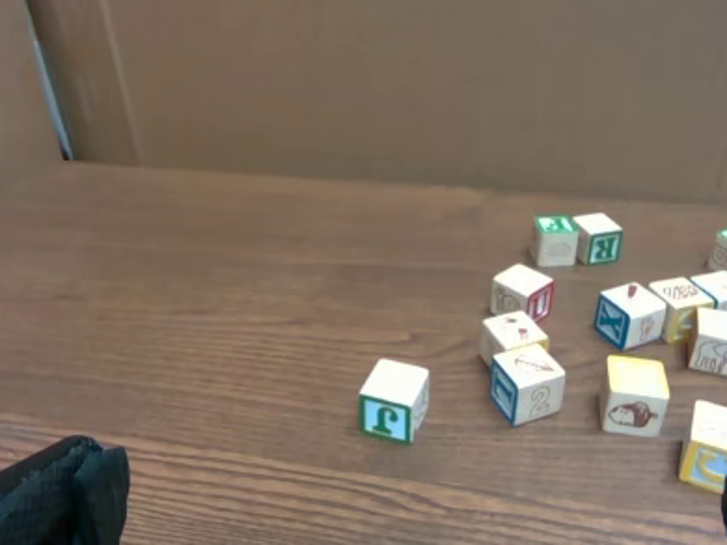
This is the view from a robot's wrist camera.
### If this photo were flipped upside down, would the green-faced cube seen at (601, 236) appear below the pale wooden cube seen at (634, 394)?
Options: no | yes
yes

### Would the green-faced cube seen at (601, 236) sit on the right once the photo is rotated through 180 degrees?
Options: no | yes
no

### Sorting the pale wooden cube seen at (634, 394) and the green-faced cube seen at (601, 236) by pixel row counted from the top, largest first, which ends up first in the list: the pale wooden cube seen at (634, 394) or the green-faced cube seen at (601, 236)?
Options: the pale wooden cube | the green-faced cube
the pale wooden cube

### If the pale wooden cube seen at (634, 394) and the green-faced cube seen at (601, 236) swapped places, would the pale wooden cube seen at (634, 394) end up closer to the camera than it is now?
Options: yes | no
no

### If the image were rotated a full 360 degrees, which side would the green-faced cube seen at (601, 236) be on, right or left?
Options: right | left
right

